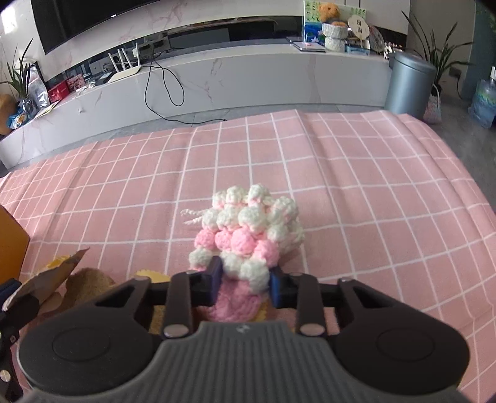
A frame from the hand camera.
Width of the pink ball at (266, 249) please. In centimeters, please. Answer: 1.5 centimeters
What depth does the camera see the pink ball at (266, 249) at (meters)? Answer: 0.124 meters
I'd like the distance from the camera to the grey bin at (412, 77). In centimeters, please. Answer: 77.5 centimeters
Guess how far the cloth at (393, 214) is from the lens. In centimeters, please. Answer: 19.7 centimeters
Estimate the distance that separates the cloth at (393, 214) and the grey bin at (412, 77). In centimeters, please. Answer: 109.3 centimeters
